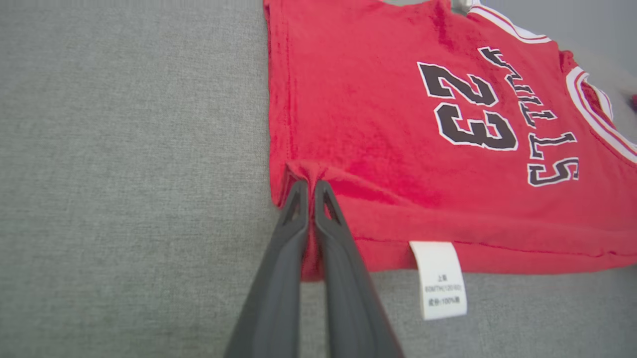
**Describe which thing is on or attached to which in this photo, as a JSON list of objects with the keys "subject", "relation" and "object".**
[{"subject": "red jersey", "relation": "on", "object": "grey surface"}, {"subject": "white tag", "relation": "at the edge of", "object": "red jersey"}]

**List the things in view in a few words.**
Red jersey, white tag, gripper jaws, grey surface

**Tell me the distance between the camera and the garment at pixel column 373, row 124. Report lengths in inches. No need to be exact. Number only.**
8

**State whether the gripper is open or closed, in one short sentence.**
The gripper is closed, or nearly so, on the edge of the fabric.

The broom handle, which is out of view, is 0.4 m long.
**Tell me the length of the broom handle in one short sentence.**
The broom handle is 0.4 m long.

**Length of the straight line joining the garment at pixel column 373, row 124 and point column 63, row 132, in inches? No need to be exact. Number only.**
8

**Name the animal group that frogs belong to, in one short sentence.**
Frogs are amphibians.

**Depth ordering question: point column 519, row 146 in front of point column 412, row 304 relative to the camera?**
No.

